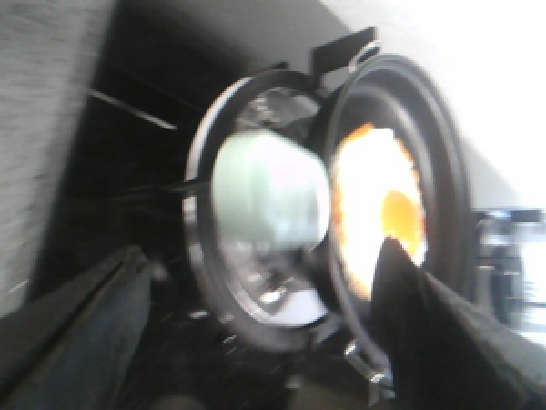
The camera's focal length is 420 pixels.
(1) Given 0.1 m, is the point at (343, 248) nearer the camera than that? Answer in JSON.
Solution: {"result": false}
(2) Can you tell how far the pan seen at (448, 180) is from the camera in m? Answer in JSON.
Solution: {"result_m": 0.284}
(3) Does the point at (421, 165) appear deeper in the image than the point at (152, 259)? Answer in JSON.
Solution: {"result": true}
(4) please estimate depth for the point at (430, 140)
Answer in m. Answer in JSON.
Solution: {"result_m": 0.279}
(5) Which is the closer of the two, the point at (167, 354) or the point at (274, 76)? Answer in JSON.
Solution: {"result": "point at (167, 354)"}
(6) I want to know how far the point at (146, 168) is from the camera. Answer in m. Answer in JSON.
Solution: {"result_m": 0.210}
